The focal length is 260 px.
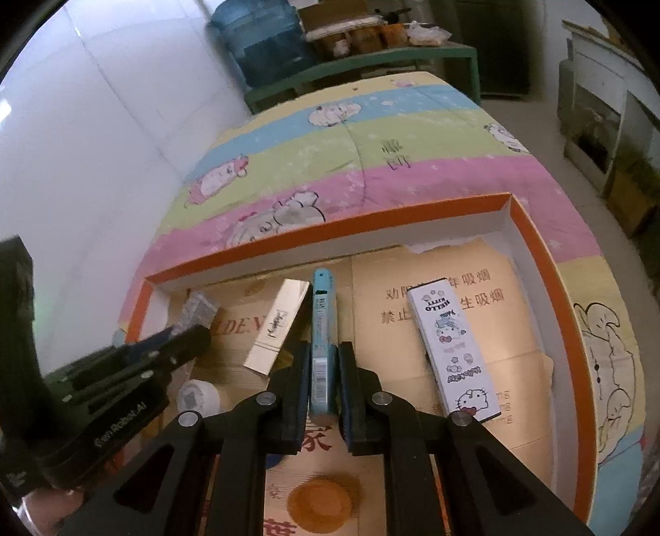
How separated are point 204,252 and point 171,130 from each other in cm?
35.0

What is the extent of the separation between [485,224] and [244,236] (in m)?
0.194

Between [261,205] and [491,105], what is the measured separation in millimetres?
1837

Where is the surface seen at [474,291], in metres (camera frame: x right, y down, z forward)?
(0.082, 0.012, 0.128)

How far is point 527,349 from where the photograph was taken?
0.326ft

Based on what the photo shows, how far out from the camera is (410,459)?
0.164ft

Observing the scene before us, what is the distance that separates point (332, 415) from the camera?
94mm

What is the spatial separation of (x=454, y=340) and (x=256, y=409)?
0.301ft

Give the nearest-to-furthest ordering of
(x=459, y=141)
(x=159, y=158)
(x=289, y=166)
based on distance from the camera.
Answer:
(x=459, y=141) → (x=289, y=166) → (x=159, y=158)

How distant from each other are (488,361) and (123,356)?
0.220m

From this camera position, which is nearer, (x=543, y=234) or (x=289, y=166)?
(x=543, y=234)

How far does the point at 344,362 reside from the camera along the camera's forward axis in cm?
10.1

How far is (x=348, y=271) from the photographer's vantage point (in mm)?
164

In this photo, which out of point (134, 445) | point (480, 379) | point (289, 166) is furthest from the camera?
point (289, 166)

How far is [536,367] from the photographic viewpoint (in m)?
0.092

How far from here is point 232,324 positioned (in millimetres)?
169

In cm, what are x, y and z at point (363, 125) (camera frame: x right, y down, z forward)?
(4.3, -18.2, 28.9)

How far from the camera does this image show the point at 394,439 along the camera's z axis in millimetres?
58

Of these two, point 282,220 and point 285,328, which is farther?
point 282,220

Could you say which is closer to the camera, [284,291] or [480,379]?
[480,379]

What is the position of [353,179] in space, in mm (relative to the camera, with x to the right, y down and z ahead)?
(22, -81, 224)

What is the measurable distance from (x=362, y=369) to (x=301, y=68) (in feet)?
2.972

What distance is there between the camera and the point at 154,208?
33.5cm
